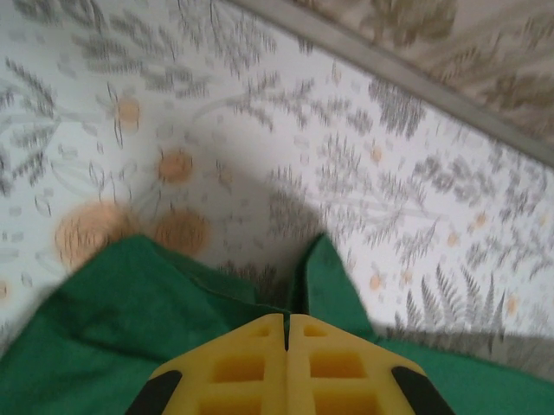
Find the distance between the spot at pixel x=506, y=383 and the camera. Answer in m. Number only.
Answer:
0.301
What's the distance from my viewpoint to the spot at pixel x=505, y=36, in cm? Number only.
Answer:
23.5
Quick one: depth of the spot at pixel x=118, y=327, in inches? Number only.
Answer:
7.0
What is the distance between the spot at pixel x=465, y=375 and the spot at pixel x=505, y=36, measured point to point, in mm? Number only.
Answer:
268
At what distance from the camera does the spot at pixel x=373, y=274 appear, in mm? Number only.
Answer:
252
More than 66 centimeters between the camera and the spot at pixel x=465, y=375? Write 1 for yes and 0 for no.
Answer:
0
